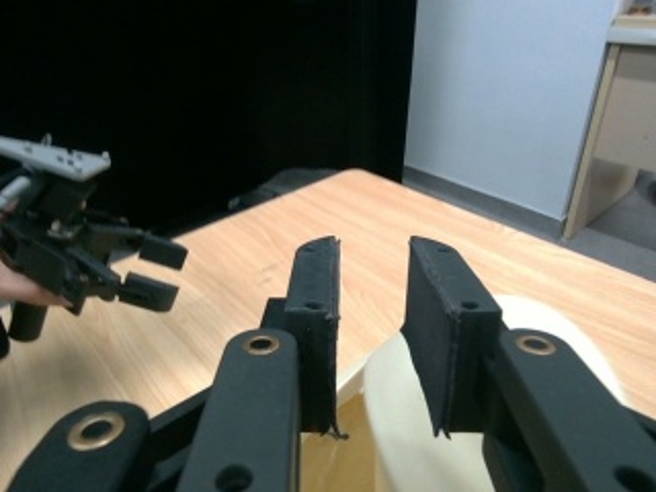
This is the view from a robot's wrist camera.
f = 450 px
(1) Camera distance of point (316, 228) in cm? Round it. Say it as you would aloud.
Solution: Sixty-one centimetres.
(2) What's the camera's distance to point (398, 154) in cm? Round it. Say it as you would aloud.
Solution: One hundred seventy-seven centimetres.
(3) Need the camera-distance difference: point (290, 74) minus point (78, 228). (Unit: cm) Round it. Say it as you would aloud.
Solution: One hundred twelve centimetres.
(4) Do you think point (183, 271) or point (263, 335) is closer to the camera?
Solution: Point (263, 335).
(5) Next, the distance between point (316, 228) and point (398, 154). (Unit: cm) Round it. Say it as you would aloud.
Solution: One hundred twenty-five centimetres.
